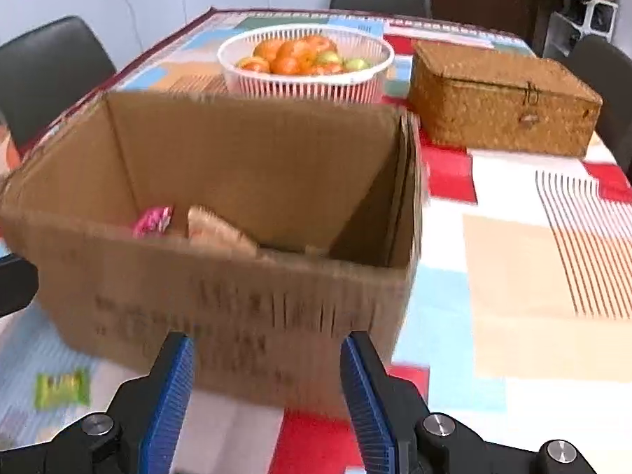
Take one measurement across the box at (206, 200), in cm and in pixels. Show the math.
Physical size ≈ 18.9 cm
Endpoints: (195, 380), (213, 94)
Apparent size = √((213 - 195)² + (380 - 94)²) = 287 px
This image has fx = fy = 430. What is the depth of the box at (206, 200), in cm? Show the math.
Distance = focal length · physical size / apparent size = 430 · 18.9 / 287 = 28.3 cm
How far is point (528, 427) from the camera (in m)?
0.233
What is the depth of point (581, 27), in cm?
141.1
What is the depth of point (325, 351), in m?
0.195
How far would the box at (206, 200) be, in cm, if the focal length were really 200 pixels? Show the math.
Distance = focal length · physical size / apparent size = 200 · 18.9 / 287 = 13.2 cm
